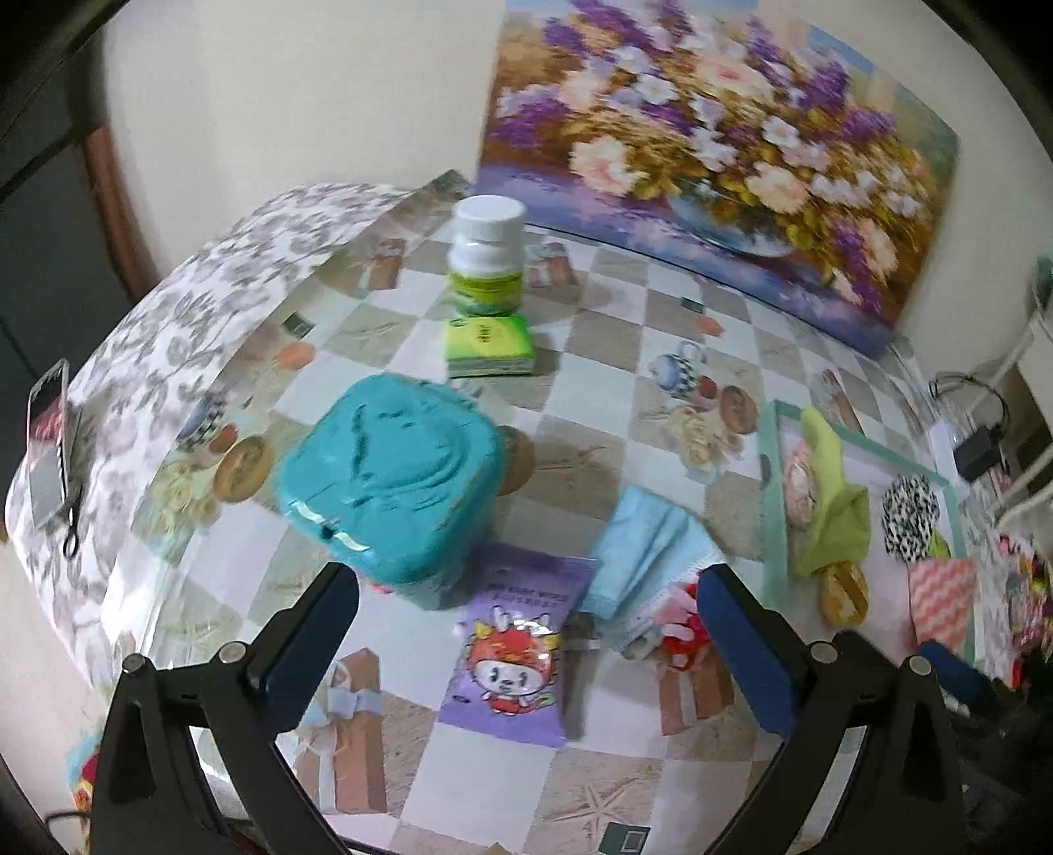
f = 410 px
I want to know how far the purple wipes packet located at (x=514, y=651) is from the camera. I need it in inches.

~7 in

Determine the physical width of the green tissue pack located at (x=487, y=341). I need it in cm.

~6 cm

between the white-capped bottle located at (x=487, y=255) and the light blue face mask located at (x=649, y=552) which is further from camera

The white-capped bottle

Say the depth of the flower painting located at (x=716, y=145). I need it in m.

~0.31 m

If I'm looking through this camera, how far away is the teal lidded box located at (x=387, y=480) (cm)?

~14 cm

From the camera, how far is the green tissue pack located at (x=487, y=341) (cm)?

~28 cm

